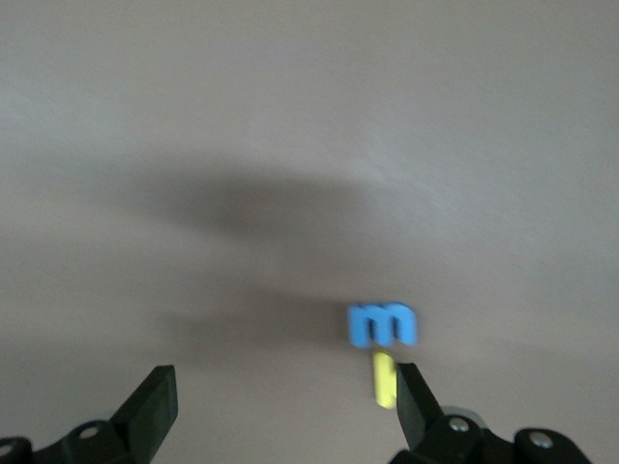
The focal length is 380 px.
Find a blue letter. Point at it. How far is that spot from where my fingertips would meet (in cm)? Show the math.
Where the fingertips would meet: at (286, 369), depth ≈ 16.4 cm
Blue letter: at (381, 325), depth ≈ 21.3 cm
Ahead = object depth − fingertip depth = 21.3 − 16.4 = 4.9 cm
Right of the fingertips ≈ 5.1 cm
Down from the fingertips ≈ -0.7 cm
Straight-line distance = √(ahead² + right² + down²) = √(4.9² + 5.1² + (-0.7)²) = 7.1 cm
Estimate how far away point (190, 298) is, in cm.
22.4
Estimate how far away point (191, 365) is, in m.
0.229
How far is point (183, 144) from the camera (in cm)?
21.5
